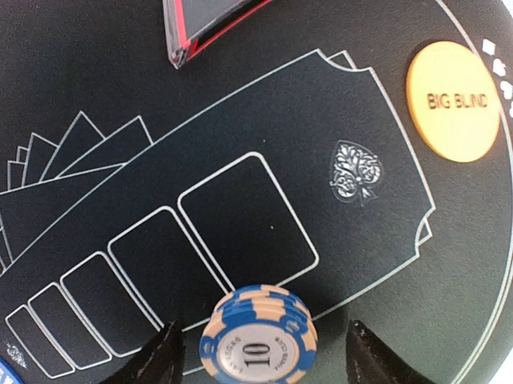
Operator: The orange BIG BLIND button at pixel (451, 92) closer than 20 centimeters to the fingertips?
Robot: Yes.
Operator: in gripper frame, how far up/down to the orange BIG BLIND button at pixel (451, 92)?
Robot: Up by 9.0 centimeters.
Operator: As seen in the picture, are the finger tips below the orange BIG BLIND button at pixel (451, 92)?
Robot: Yes.
